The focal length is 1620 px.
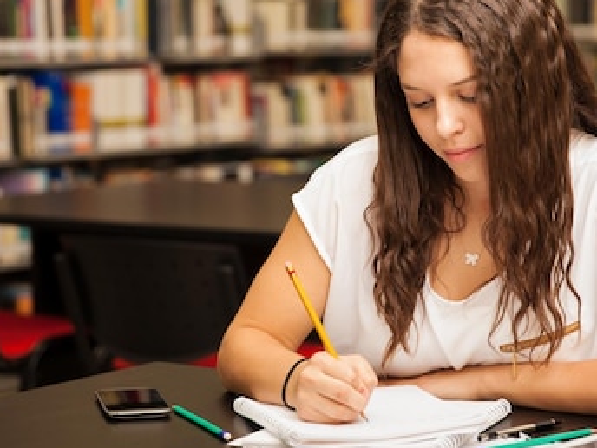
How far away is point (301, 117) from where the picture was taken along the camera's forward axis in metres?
6.89

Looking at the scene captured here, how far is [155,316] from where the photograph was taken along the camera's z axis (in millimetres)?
3457

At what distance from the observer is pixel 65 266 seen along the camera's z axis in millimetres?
3590

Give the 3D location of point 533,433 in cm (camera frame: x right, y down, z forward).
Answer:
(24, 21, 165)

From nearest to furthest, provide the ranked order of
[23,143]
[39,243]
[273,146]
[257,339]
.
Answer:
[257,339]
[39,243]
[23,143]
[273,146]

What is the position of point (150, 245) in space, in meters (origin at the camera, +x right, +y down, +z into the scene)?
(-0.31, 0.05, 3.38)

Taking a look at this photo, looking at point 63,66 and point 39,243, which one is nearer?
point 39,243

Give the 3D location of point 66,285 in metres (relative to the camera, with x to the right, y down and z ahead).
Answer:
(-0.51, 0.14, 3.60)

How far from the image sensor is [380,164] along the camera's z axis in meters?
2.03

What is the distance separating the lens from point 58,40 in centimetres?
583

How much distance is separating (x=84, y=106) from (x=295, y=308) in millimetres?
4013

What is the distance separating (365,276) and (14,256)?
12.6 feet

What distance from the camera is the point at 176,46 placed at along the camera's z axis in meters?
6.27

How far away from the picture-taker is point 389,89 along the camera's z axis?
1970mm

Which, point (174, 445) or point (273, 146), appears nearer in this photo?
point (174, 445)

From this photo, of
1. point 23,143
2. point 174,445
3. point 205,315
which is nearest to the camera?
point 174,445

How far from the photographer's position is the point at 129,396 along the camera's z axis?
180cm

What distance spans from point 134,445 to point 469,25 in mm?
610

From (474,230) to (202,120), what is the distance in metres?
4.50

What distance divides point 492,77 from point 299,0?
502 centimetres

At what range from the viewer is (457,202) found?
2036mm

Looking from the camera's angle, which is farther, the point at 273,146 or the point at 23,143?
the point at 273,146

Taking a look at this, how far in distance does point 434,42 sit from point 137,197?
248cm
